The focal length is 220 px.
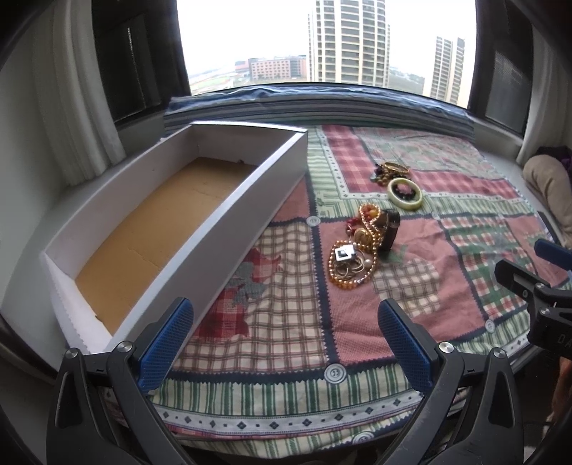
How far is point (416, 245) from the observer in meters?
0.31

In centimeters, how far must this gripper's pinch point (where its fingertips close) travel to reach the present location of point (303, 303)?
14.6

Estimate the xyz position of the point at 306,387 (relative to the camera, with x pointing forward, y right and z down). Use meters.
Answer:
(0.189, 0.023, 0.154)

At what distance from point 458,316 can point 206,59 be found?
1028 mm

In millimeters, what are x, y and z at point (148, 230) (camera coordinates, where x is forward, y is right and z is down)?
(366, -258, -13)

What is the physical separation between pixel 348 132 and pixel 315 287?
52.4 cm

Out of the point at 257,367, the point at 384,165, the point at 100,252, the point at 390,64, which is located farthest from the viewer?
the point at 390,64

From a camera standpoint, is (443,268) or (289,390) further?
(443,268)

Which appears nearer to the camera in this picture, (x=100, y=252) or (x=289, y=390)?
(x=289, y=390)

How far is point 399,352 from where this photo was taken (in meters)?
0.08

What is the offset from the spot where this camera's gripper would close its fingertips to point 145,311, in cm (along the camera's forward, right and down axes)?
(2.9, -12.2, 3.1)

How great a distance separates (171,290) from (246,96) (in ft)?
2.13

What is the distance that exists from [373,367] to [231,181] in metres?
0.42

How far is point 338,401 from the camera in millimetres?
176

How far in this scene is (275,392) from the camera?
0.19 meters

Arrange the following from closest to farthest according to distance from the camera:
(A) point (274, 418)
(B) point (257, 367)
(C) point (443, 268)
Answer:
1. (A) point (274, 418)
2. (B) point (257, 367)
3. (C) point (443, 268)

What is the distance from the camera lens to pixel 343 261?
0.30 m

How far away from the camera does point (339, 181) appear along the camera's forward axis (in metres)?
0.44

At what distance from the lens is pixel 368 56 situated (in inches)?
23.33

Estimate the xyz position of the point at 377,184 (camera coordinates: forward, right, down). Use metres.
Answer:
(0.428, 0.197, -0.110)

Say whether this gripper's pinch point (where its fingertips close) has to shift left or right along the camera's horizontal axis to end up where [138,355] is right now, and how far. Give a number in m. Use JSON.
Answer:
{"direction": "left", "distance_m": 0.053}

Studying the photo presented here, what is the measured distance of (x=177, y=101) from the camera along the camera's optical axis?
611mm

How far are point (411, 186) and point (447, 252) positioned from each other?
0.554ft

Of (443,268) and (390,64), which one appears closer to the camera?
(443,268)

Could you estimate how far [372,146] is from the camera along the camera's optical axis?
53.8cm

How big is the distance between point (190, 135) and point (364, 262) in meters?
0.49

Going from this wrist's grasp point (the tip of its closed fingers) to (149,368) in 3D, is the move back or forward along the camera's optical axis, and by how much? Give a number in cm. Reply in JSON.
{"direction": "back", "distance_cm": 7.1}
